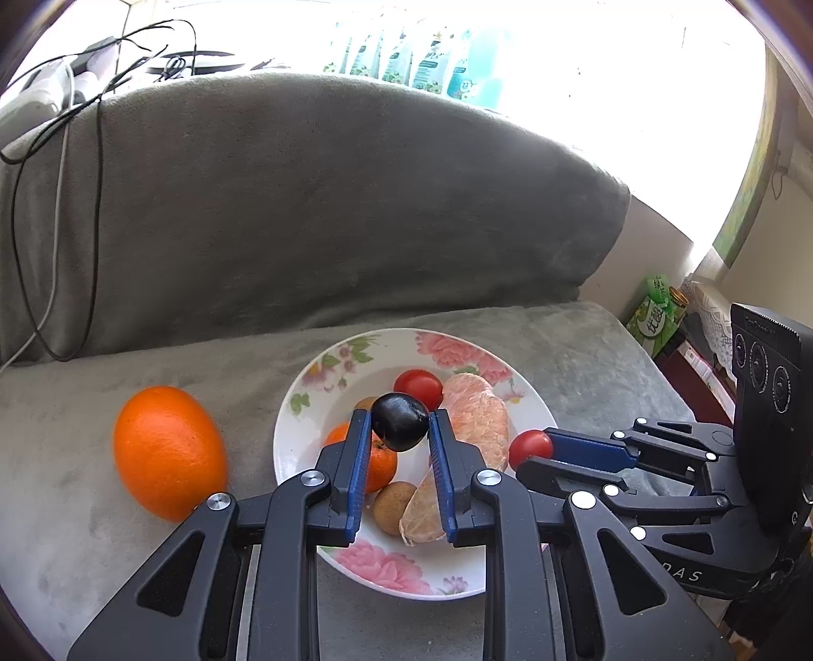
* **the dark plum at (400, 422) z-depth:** 11.4 cm.
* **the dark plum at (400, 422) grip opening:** 2.1 cm.
